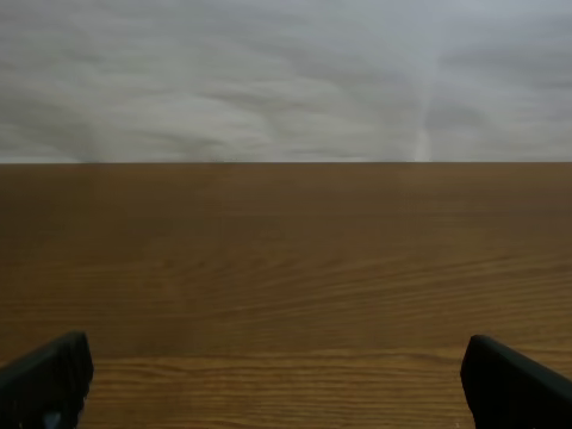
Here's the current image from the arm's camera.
In this photo, of the spot at pixel [104, 342] and the spot at pixel [528, 190], the one closer to the camera is the spot at pixel [104, 342].
In this photo, of the spot at pixel [523, 249] and the spot at pixel [230, 191], the one closer to the camera is the spot at pixel [523, 249].
From where the picture was taken, the white backdrop at pixel [280, 72] is about 576 millimeters away.
The scene depth at the spot at pixel [204, 57] is 559 millimeters.
